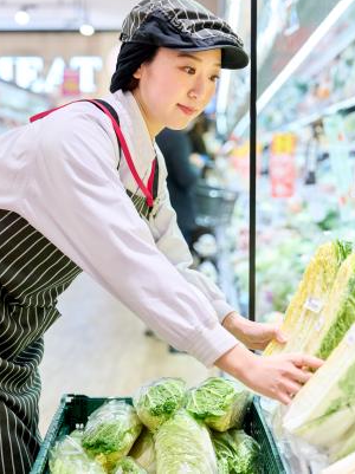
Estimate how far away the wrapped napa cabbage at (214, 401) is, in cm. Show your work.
Edge pixels: (190, 388), (240, 423)
Real size ≈ 12.9 cm
Apparent size = √((240 - 190)² + (423 - 388)²) = 61 px
Focal length ≈ 720 px
Depth = focal length × real size / apparent size = 720 × 12.9 / 61 = 152.3 cm
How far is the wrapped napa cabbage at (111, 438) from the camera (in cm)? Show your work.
Edge pixels: (88, 453), (134, 407)
Real size ≈ 13.0 cm
Apparent size = √((134 - 88)² + (453 - 407)²) = 65 px
Depth = focal length × real size / apparent size = 720 × 13.0 / 65 = 144.0 cm
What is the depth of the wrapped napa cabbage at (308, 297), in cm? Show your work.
Edge pixels: (338, 240), (282, 350)
Real size ≈ 22.1 cm
Apparent size = √((338 - 282)² + (350 - 240)²) = 123 px
Depth = focal length × real size / apparent size = 720 × 22.1 / 123 = 129.4 cm
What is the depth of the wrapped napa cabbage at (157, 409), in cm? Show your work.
Edge pixels: (141, 422), (183, 381)
Real size ≈ 12.4 cm
Apparent size = √((183 - 141)² + (422 - 381)²) = 59 px
Depth = focal length × real size / apparent size = 720 × 12.4 / 59 = 151.3 cm
